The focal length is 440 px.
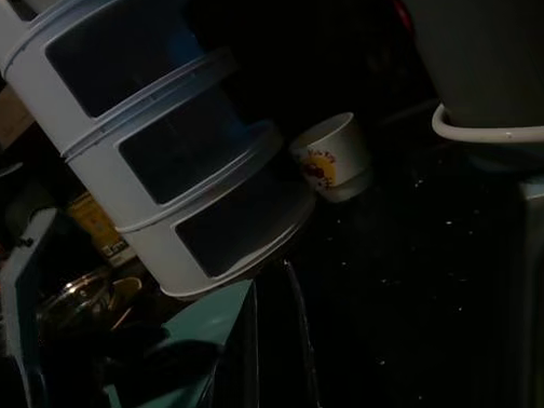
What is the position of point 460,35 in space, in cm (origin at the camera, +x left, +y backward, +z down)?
(-14.2, -33.7, -12.8)

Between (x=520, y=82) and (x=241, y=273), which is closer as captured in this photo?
(x=520, y=82)

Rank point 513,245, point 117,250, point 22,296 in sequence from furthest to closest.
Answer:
point 117,250
point 513,245
point 22,296

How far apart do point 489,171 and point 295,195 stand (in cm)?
22.3

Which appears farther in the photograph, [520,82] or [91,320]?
[91,320]

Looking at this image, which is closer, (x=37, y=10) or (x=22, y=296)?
(x=22, y=296)

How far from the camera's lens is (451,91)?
0.38 metres

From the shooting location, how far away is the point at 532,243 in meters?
0.33

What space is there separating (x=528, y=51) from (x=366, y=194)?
0.679 feet

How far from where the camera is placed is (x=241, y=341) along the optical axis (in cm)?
7.8

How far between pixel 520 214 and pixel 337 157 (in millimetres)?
188

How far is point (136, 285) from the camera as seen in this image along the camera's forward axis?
1.973 feet

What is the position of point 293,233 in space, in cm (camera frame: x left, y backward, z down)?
(-2.2, -47.0, 3.2)

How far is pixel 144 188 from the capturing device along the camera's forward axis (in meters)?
0.43

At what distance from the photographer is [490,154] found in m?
0.38

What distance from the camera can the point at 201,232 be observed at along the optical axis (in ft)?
1.56

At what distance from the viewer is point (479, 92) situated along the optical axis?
35.5cm

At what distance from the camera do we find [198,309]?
0.40 m

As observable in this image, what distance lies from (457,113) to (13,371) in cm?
37.8

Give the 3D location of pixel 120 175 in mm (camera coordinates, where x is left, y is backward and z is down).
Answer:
(153, -430, -29)

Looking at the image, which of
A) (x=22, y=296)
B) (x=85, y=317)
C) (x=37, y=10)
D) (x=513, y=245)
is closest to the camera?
(x=22, y=296)

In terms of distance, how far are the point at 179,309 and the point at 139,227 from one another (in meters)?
0.11

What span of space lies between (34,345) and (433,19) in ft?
1.15
